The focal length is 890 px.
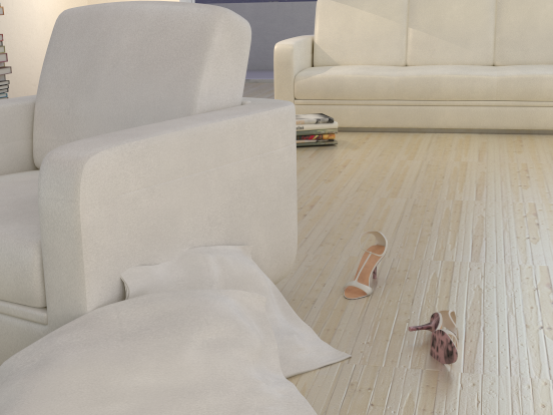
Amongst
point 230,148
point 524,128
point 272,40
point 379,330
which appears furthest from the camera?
point 272,40

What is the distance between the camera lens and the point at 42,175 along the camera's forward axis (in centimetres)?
184

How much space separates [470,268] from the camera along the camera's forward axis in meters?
2.88

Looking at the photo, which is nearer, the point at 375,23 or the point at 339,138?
the point at 339,138

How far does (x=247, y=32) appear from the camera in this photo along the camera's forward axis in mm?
2454

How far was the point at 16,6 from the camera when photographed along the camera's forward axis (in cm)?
551

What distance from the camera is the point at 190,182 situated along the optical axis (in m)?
2.08

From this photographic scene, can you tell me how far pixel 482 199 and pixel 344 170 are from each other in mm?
874

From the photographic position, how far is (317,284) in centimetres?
274

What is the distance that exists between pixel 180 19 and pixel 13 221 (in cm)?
74

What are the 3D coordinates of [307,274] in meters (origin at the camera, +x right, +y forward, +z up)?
(0.10, 2.84, -0.21)

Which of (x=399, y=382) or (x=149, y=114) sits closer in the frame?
(x=399, y=382)

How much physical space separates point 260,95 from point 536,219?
4638 millimetres

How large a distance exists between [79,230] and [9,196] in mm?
490

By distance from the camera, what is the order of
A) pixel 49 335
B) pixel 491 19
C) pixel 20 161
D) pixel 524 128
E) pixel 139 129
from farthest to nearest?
1. pixel 491 19
2. pixel 524 128
3. pixel 20 161
4. pixel 139 129
5. pixel 49 335

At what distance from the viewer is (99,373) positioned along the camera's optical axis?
1.71 m

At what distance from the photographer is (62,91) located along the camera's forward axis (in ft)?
8.43

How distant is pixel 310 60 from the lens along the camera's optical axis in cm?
618

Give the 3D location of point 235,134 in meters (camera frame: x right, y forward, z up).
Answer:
(-0.10, 2.22, 0.18)

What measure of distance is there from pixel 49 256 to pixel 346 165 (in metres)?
2.88

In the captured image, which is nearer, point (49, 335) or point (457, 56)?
point (49, 335)

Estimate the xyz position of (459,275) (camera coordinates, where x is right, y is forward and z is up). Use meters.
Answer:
(0.58, 2.81, -0.21)

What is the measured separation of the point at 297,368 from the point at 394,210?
1667mm
